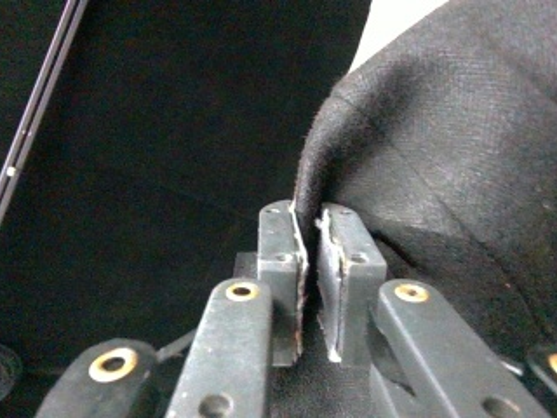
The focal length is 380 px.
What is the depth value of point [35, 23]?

882 mm

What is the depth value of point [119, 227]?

1162 mm

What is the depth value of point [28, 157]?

986 mm

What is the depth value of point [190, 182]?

1205 mm

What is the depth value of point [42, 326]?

1170 mm

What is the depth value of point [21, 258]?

1071 mm

